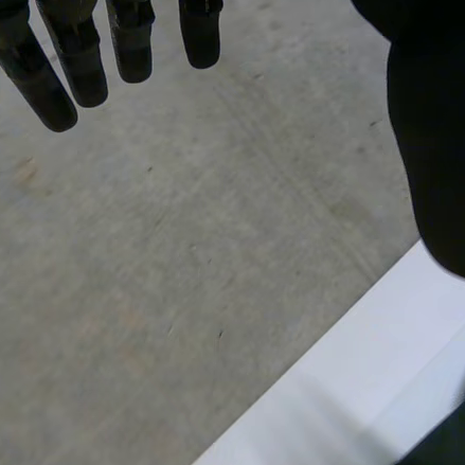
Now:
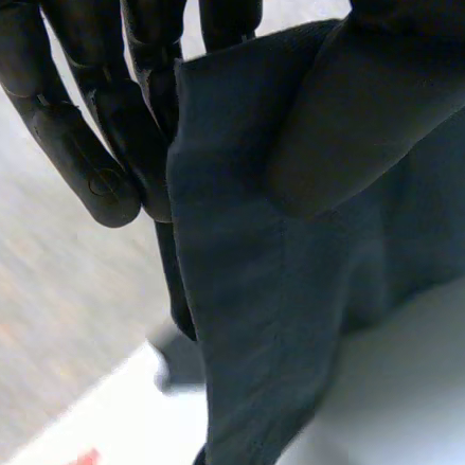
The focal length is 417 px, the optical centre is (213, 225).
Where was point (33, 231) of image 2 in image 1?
[157, 259]
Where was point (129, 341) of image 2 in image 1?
[263, 369]
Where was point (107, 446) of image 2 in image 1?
out of view
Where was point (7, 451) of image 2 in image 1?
out of view
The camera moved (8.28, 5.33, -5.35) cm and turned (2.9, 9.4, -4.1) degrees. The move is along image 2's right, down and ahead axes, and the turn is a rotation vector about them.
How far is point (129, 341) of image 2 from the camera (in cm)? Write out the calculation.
In image 1: (263, 369)
Lens distortion: small
Without the rotation = (263, 369) rotated by (-2.9, -9.4, 4.1) degrees = (183, 393)
Disparity in x = 183 - 129 = 54 px
Pixels from centre = 183 - 213 = -30 px
Depth = (focal length × move right - pixels from centre × move ahead) / disparity = (417 × 8.28 - (-30) × (-5.35)) / 54 = (3452.76 - 160.5) / 54 = 3292.26 / 54 = 61.0 cm
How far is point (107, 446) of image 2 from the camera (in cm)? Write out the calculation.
In image 1: out of view, so can't triangulate
Estimated depth ≈ 42.9 cm
